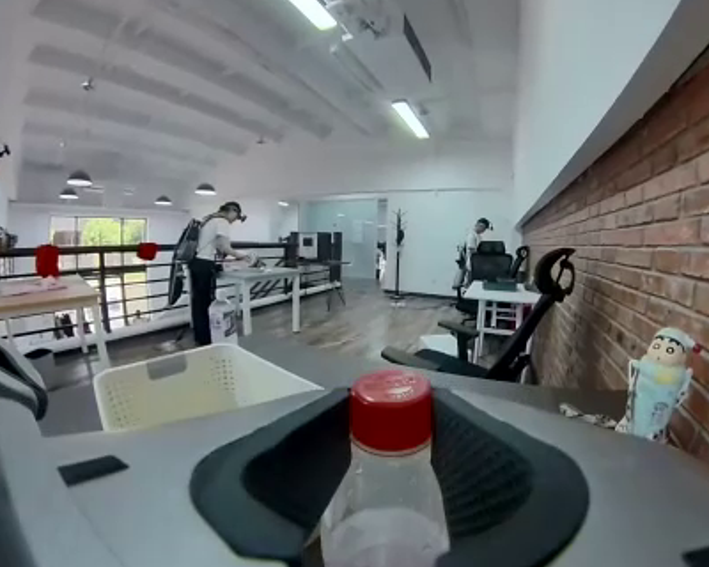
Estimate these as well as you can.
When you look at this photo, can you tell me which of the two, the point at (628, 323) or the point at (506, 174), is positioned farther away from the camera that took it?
The point at (506, 174) is the more distant one.
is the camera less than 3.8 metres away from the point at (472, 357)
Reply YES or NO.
YES.
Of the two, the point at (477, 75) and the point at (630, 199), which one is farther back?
I think the point at (477, 75).
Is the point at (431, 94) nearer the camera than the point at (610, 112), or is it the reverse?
The point at (610, 112), by the look of it.
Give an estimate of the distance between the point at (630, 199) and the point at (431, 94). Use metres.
That's roughly 3.57 metres.
